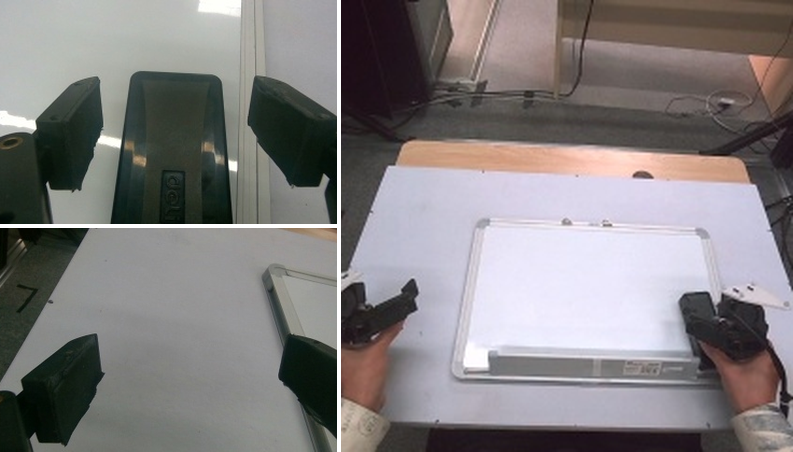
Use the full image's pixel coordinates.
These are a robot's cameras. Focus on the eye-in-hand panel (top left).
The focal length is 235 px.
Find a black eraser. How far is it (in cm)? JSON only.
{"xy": [172, 143], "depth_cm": 10.8}
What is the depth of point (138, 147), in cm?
10.7
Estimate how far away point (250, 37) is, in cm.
17.9
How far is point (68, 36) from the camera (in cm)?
18.1
